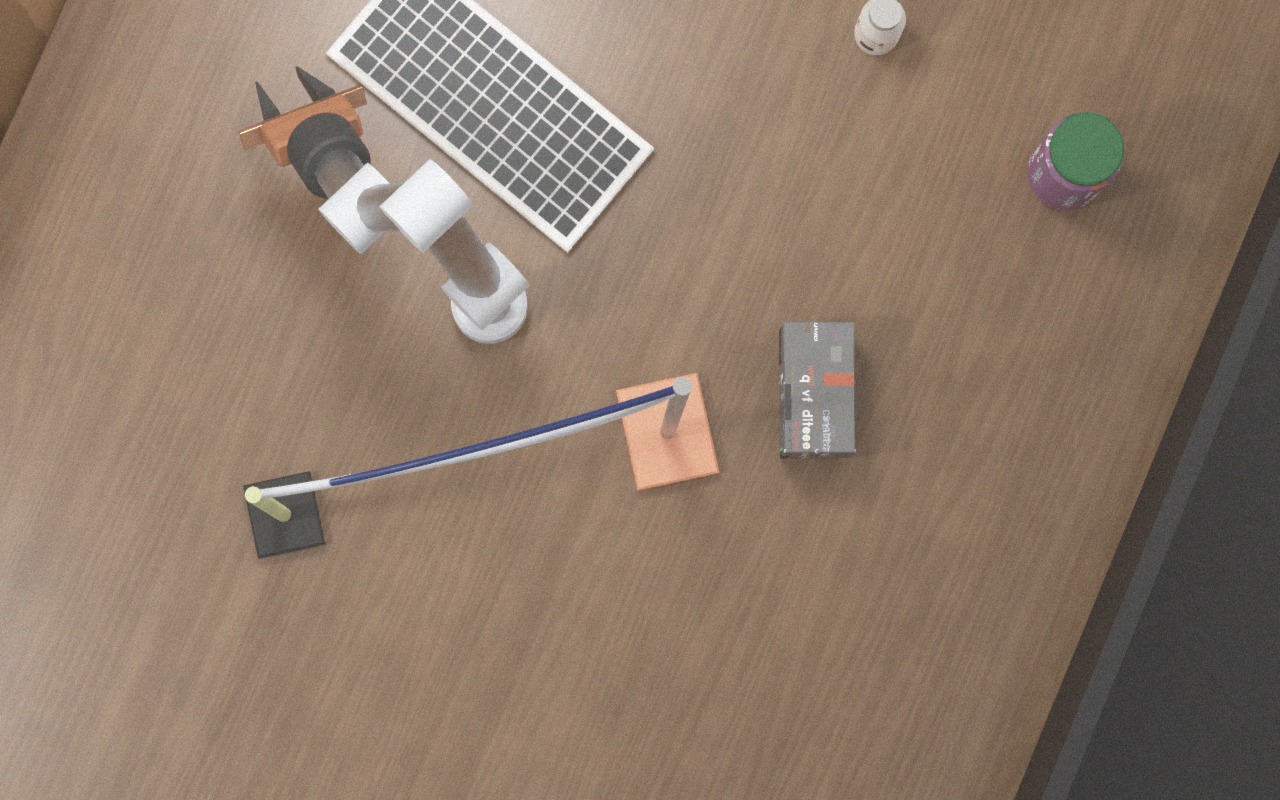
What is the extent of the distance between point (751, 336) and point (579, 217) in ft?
0.656

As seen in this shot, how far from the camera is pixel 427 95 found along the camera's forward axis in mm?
3053

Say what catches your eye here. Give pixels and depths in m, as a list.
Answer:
- bottle (879, 26): 2.988 m
- keyboard (494, 109): 3.053 m

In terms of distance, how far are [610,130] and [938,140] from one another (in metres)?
0.317

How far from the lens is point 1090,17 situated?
308.7cm

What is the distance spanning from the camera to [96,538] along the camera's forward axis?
302.1cm

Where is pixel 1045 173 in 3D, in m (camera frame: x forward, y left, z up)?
(2.974, -0.378, 0.211)

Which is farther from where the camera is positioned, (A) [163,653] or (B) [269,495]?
(A) [163,653]

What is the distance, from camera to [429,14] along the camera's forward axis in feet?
10.031

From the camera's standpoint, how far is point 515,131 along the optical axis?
10.001 ft

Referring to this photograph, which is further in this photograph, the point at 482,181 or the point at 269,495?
the point at 482,181

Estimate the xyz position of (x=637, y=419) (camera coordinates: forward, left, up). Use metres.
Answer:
(3.026, 0.002, -0.019)

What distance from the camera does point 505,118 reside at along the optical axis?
3.049 m

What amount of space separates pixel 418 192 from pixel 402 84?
362mm

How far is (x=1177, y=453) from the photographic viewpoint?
2.913m

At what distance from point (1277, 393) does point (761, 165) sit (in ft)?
3.515

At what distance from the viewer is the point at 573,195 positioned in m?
3.046
